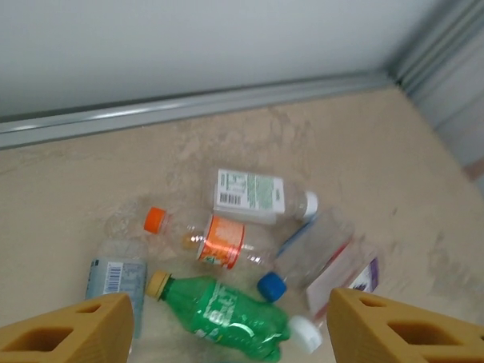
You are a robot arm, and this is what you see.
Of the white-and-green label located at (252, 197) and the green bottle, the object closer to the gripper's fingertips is the green bottle.
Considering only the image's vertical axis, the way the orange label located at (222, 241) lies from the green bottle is up.
